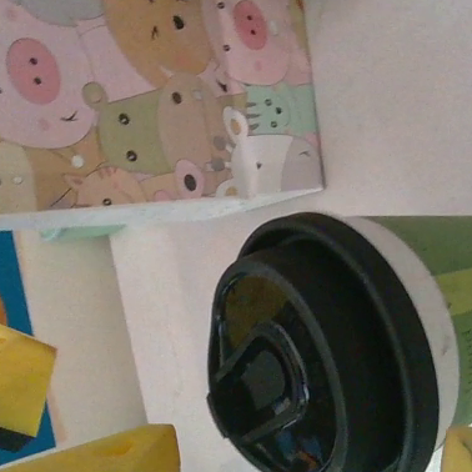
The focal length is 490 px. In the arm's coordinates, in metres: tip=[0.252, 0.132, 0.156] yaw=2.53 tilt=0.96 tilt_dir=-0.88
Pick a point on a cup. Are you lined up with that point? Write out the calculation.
Cup: pixel (368, 335)
Spot straight below the gripper: (430, 398)
Offset right in the picture ≈ -0.015 m
Offset up in the picture ≈ 0.013 m
Picture right, in the arm's axes = (cos(yaw), sin(yaw)) = (cos(2.53), sin(2.53)) = (-0.819, 0.574)
Picture up, in the arm's axes = (-sin(yaw), cos(yaw)) = (-0.574, -0.819)
Move = offset right * picture right + offset up * picture up = -0.015 * (-0.819, 0.574) + 0.013 * (-0.574, -0.819) = (0.005, -0.019) m
Target = tip + move = (0.252, 0.132) + (0.005, -0.019) = (0.257, 0.113) m
Length of the move = sqrt(0.005^2 + (-0.019)^2) = 0.01965 m
Lined up (within 0.02 m)? 0.01965 < 0.02, so yes
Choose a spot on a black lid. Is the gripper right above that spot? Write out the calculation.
Black lid: pixel (324, 397)
Spot straight below the gripper: (430, 398)
Offset right in the picture ≈ -0.020 m
Offset up in the picture ≈ -0.003 m
Picture right, in the arm's axes = (cos(yaw), sin(yaw)) = (cos(2.53), sin(2.53)) = (-0.819, 0.574)
Picture up, in the arm's axes = (-sin(yaw), cos(yaw)) = (-0.574, -0.819)
Move = offset right * picture right + offset up * picture up = -0.020 * (-0.819, 0.574) + (-0.003) * (-0.574, -0.819) = (0.018, -0.009) m
Target = tip + move = (0.252, 0.132) + (0.018, -0.009) = (0.270, 0.123) m
Length of the move = sqrt(0.018^2 + (-0.009)^2) = 0.02012 m
Lined up (within 0.02 m)? 0.02012 >= 0.02, so no
